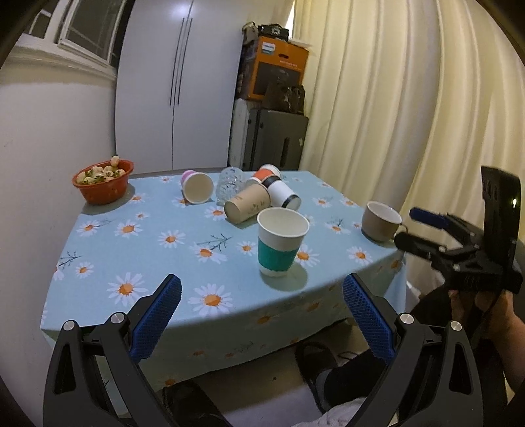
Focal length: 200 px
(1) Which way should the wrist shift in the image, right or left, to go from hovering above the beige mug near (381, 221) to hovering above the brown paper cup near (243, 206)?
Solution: Left
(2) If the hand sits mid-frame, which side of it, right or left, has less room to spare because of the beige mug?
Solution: Right
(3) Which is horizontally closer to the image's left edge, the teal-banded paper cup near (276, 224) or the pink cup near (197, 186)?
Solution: The pink cup
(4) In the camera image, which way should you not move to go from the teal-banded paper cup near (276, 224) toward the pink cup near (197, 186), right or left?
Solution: Right
